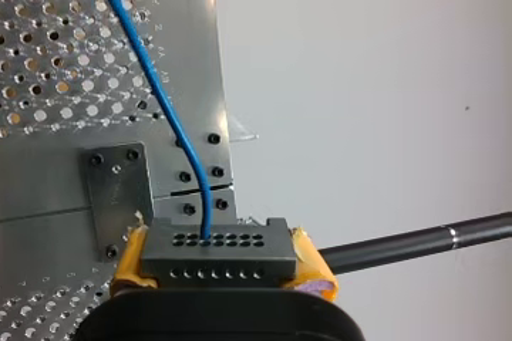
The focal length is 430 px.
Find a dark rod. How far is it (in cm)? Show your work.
Position in the image: (380, 252)
Opposite edges: (415, 230), (420, 257)
Apparent size = √((420 - 415)² + (257 - 230)²) = 27 px
Physical size ≈ 3.0 cm
Depth = focal length · physical size / apparent size = 430 · 3.0 / 27 = 47.8 cm
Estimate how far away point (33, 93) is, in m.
0.339
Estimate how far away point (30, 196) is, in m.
0.350
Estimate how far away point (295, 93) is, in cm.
41.5
